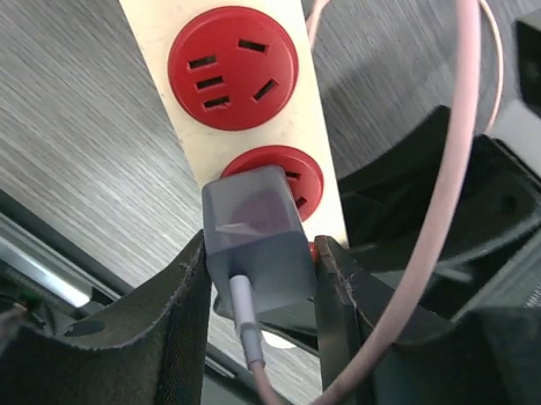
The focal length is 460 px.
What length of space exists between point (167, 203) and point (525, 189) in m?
0.176

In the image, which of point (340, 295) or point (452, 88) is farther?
point (452, 88)

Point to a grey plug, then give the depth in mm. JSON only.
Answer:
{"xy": [255, 235], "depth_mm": 121}

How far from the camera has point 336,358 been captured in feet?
0.326

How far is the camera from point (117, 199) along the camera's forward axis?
0.243 meters

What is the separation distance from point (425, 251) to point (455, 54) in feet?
0.707

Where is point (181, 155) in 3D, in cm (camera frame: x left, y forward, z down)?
(4.7, 24.1, -2.5)

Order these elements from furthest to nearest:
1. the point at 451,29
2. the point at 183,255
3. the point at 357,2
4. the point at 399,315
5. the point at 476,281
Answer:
the point at 451,29, the point at 357,2, the point at 476,281, the point at 183,255, the point at 399,315

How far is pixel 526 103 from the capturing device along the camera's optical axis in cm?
18.1

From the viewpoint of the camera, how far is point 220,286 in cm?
12.7

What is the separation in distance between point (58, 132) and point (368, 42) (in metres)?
0.165

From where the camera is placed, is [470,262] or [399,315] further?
[470,262]

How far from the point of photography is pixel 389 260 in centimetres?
15.9

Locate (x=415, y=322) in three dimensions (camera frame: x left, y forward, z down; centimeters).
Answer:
(-2.4, 7.5, 2.0)

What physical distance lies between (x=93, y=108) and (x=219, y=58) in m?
0.121

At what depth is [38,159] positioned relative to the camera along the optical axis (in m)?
0.222

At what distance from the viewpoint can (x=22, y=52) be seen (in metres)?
0.199

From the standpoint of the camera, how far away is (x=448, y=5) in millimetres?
241

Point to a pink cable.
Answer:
(461, 79)
